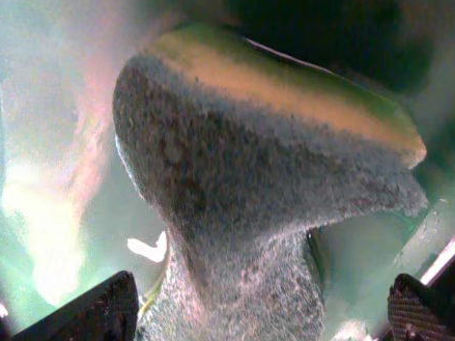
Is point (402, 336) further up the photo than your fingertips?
No.

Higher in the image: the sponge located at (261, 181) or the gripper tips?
The sponge located at (261, 181) is higher in the image.

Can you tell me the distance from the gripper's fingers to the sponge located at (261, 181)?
It measures 0.040 m.

